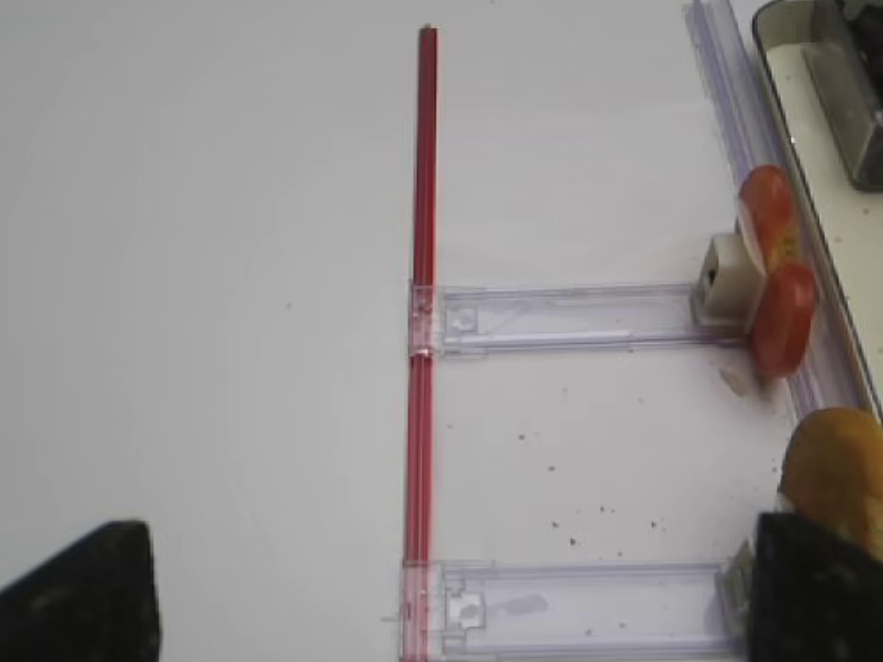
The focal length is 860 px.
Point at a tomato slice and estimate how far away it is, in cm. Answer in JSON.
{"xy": [783, 322], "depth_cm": 34.0}
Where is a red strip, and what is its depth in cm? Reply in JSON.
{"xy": [417, 537], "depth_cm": 35.0}
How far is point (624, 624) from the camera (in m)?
0.326
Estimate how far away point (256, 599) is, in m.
0.340
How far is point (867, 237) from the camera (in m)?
0.421
